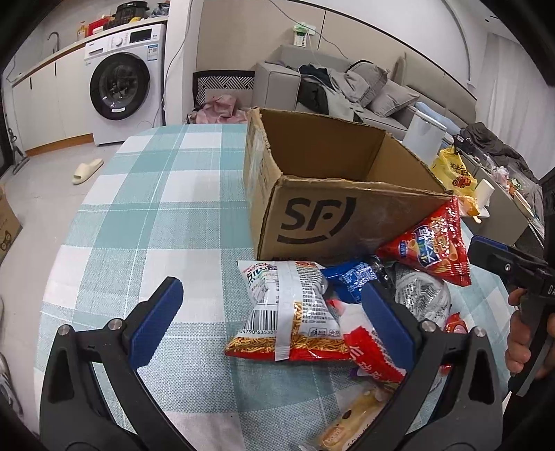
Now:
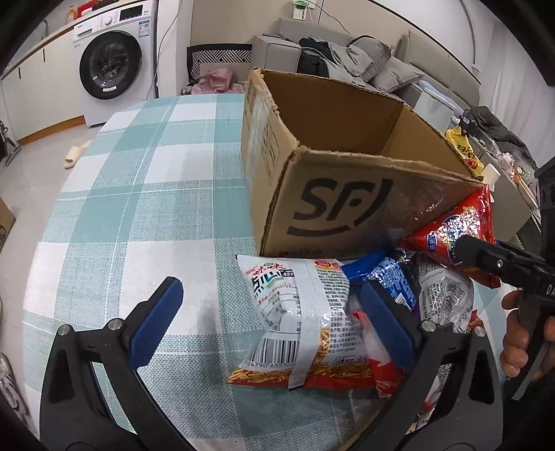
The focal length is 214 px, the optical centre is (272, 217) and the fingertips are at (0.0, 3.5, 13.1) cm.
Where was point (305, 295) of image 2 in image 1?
[283, 281]
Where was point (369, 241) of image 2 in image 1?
[348, 250]
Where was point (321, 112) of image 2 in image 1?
[309, 145]
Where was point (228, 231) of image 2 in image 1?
[232, 242]
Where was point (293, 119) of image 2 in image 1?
[286, 151]
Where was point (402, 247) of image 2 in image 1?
[377, 255]
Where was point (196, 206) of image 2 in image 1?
[205, 222]
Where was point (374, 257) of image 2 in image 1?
[351, 262]
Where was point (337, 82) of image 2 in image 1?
[325, 117]
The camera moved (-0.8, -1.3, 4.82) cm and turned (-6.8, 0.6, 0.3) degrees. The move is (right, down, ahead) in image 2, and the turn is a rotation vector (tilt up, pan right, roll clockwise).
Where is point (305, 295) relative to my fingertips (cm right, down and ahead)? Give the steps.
Match in image 1: (283, 281)
Lens distortion: small
Corrected for the turn = (283, 281) rotated by (6.8, -0.6, -0.3) degrees = (281, 254)
Shift in y = 254 - 295 = -41 px
Pixels from centre = 254 - 217 = 37 px
Depth = (focal length * move down - pixels from centre * move ahead) / shift = (214 * (-1.3) - 37 * 4.82) / (-41) = (-278.2 - 178.34) / (-41) = -456.54 / (-41) = 11.1 cm
Right of the camera ~ 1.8 cm
Down from the camera ~ 4.3 cm
Offset = (right, down, depth) - fingertips = (1.8, 4.3, 11.1) - (0.0, 3.5, 13.1) = (1.8, 0.8, -2.0) cm
Between the fingers? yes
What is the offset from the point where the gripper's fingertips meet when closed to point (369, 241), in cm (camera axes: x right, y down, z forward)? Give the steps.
Match in image 1: (348, 250)
Lens distortion: too large to triangulate
Depth by eye ~ 17.6 cm
Right of the camera ~ 8.7 cm
Down from the camera ~ 2.2 cm
Offset = (right, down, depth) - fingertips = (8.7, 2.2, 17.6) - (0.0, 3.5, 13.1) = (8.7, -1.3, 4.5) cm
Between the fingers? no
